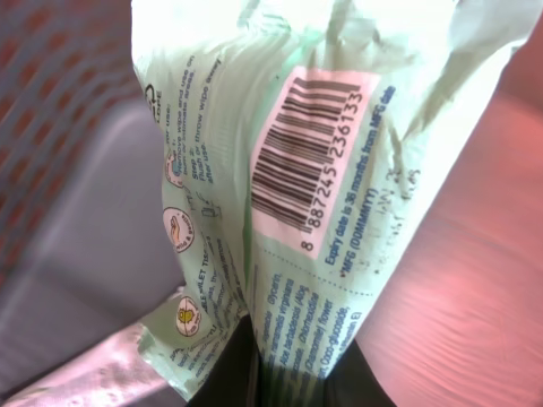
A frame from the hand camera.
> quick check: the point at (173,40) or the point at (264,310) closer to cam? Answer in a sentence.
Between the point at (173,40) and the point at (264,310), the one that comes first in depth is the point at (264,310).
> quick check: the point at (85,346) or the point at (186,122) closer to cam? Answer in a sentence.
Between the point at (85,346) and the point at (186,122), the one that comes first in depth is the point at (186,122).
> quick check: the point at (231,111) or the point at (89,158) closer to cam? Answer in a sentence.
Between the point at (231,111) and the point at (89,158), the one that comes first in depth is the point at (231,111).
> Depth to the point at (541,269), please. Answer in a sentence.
The point at (541,269) lies at roughly 16.3 inches from the camera.
